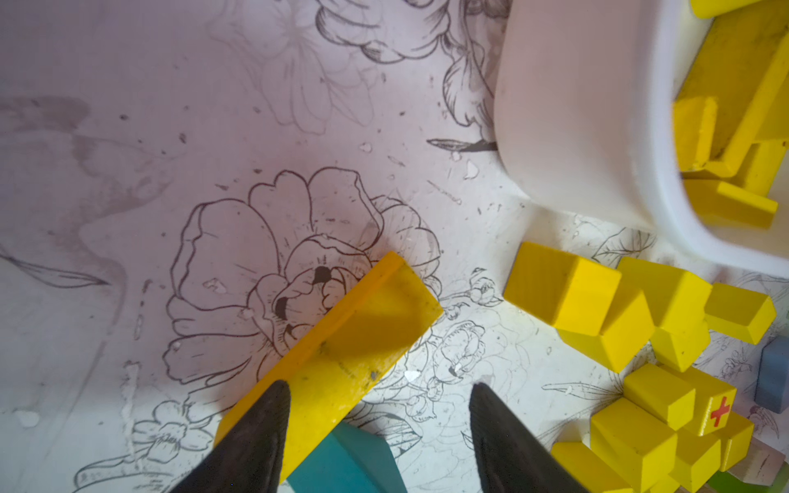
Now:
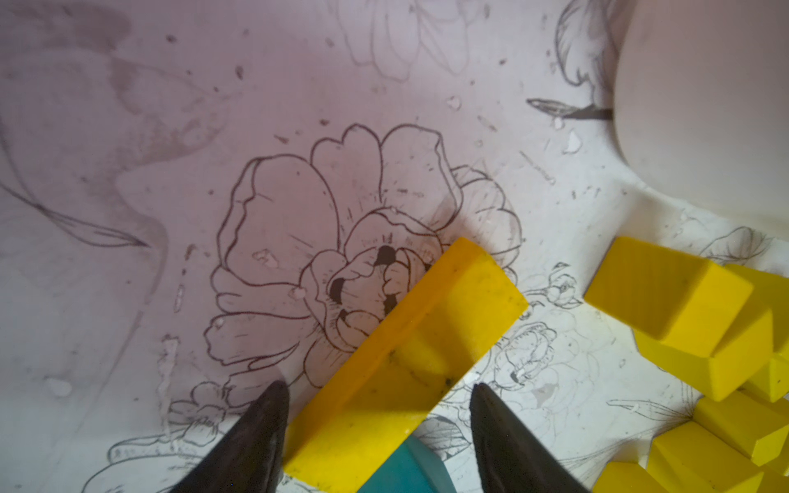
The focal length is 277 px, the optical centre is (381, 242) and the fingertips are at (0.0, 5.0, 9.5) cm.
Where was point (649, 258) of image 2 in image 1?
[541, 257]
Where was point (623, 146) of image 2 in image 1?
[509, 170]
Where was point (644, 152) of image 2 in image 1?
[521, 175]
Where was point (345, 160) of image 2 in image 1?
[278, 199]
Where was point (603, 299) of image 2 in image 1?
[514, 295]
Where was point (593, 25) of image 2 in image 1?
[472, 81]
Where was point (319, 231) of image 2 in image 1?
[260, 259]
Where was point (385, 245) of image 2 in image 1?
[321, 266]
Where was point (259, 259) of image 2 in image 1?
[210, 287]
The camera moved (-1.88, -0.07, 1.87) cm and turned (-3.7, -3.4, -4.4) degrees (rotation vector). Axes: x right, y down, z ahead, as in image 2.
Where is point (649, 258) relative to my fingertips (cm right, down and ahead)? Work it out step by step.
Same point in image 1: (541, 257)
Lens distortion: small
Without the rotation = (541, 257) rotated by (3.7, 3.4, 4.4) degrees = (562, 253)
Parallax in x = 562 − 649 = -87 px
Pixels from centre = 562 − 381 = 181 px
Depth = (focal length × move right − pixels from centre × move ahead) ÷ parallax = (277 × (-1.88) − 181 × 1.87) ÷ (-87) = (-520.76 − 338.47) ÷ (-87) = -859.23 ÷ (-87) = 9.9 cm
Right of the camera = (x − centre x) × depth ÷ focal length = (649 − 381) × 9.9 ÷ 277 = 9.6 cm
Down from the camera = (y − centre y) × depth ÷ focal length = (258 − 242) × 9.9 ÷ 277 = 0.6 cm
Offset = (right, down, depth) − fingertips = (9.6, 0.6, 9.9) − (0.0, 5.0, 9.5) = (9.6, -4.4, 0.4) cm
Between the fingers? no
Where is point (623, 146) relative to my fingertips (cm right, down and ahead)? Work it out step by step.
Same point in image 1: (509, 170)
Lens distortion: small
Without the rotation = (509, 170) rotated by (3.7, 3.4, 4.4) degrees = (538, 159)
Parallax in x = 538 − 623 = -85 px
Pixels from centre = 538 − 381 = 157 px
Depth = (focal length × move right − pixels from centre × move ahead) ÷ parallax = (277 × (-1.88) − 157 × 1.87) ÷ (-85) = (-520.76 − 293.59) ÷ (-85) = -814.35 ÷ (-85) = 9.6 cm
Right of the camera ≈ 8.5 cm
Down from the camera ≈ -3.1 cm
Offset = (right, down, depth) − fingertips = (8.5, -3.1, 9.6) − (0.0, 5.0, 9.5) = (8.5, -8.1, 0.1) cm
Between the fingers? no
